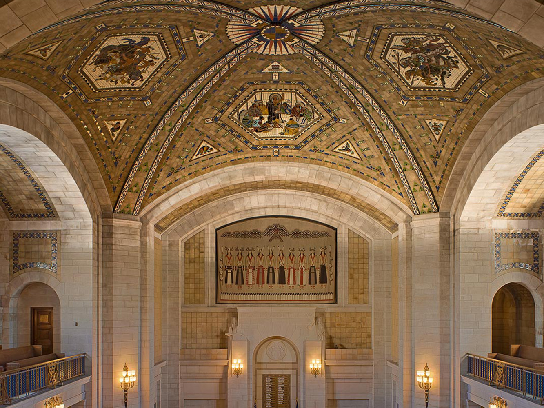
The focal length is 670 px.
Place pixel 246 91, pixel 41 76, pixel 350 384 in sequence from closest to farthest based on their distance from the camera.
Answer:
pixel 41 76
pixel 246 91
pixel 350 384

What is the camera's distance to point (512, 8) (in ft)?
26.4

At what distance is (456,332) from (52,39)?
10614mm

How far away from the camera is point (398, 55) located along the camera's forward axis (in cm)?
1297

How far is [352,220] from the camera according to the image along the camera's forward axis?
20077 millimetres

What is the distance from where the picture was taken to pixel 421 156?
50.7ft

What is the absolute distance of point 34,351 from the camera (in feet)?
50.2

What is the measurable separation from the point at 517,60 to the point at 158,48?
6477 mm

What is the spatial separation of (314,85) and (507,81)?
4.14 m

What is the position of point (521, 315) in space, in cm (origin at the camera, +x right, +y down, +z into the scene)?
(621, 277, 1672)

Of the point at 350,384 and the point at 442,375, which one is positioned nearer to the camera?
the point at 442,375

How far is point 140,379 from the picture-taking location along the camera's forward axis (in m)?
16.9

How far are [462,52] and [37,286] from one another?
35.9ft

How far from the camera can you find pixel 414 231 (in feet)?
55.0

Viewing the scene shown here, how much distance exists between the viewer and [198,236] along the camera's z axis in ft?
67.4

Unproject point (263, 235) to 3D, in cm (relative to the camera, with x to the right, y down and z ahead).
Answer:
(-25, 95, 2058)

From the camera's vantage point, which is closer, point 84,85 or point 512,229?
point 84,85

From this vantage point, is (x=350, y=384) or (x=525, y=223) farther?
(x=350, y=384)

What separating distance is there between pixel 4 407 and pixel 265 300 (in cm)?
1001

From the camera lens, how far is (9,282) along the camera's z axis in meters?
15.6

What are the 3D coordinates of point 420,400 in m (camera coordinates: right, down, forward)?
(3.59, 4.77, 16.32)

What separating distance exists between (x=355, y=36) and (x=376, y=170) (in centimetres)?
461

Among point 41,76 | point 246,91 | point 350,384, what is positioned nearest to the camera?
point 41,76
